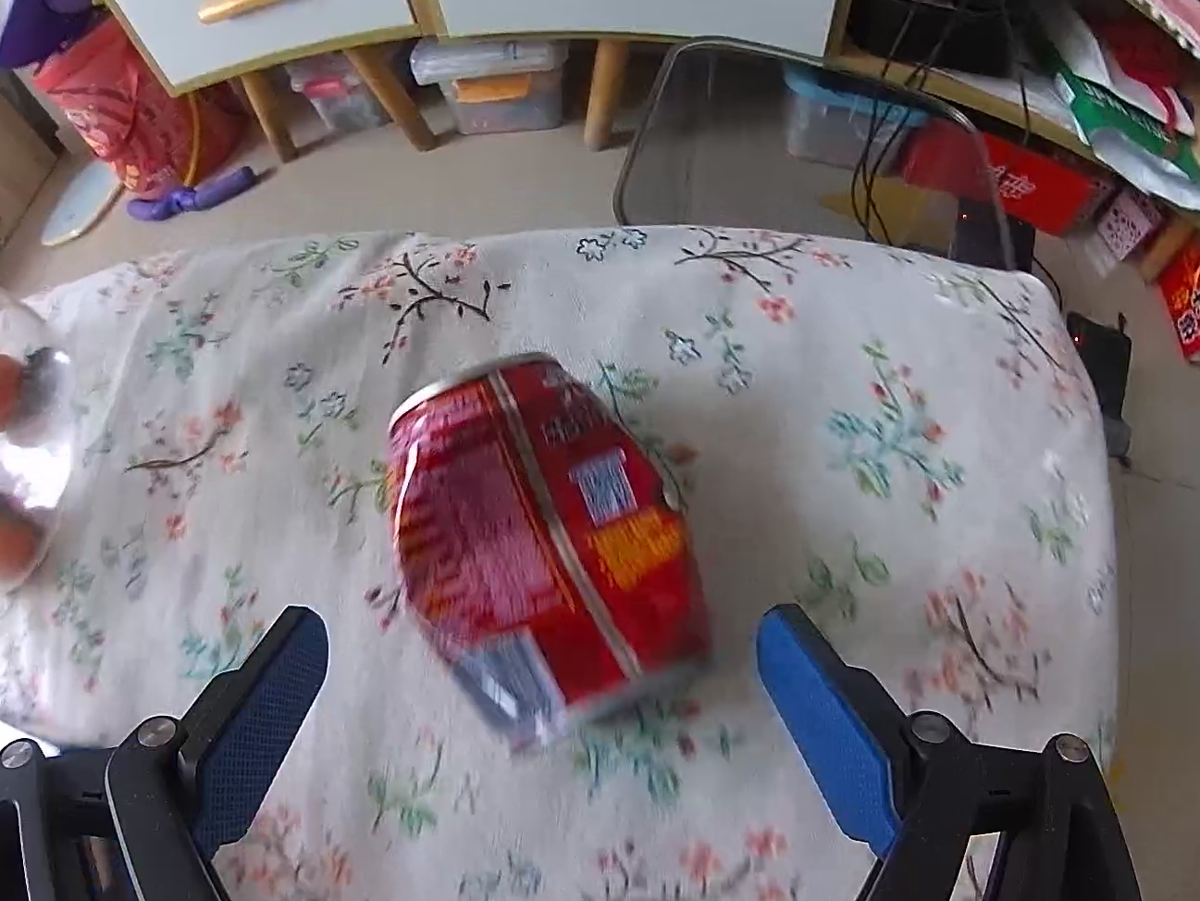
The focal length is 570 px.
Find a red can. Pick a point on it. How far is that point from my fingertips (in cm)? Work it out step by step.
Where the fingertips would meet: pixel (549, 612), depth: about 12.9 cm
Red can: pixel (542, 536), depth: about 11.8 cm
Ahead = object depth - fingertip depth = 11.8 - 12.9 = -1.1 cm
Right of the fingertips: about -0.2 cm
Down from the fingertips: about -2.0 cm
Straight-line distance = sqrt(ahead^2 + right^2 + down^2) = sqrt((-1.1)^2 + (-0.2)^2 + (-2.0)^2) = 2.3 cm
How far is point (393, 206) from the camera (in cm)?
64.9
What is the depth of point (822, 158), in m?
0.533
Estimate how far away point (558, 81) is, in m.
0.551
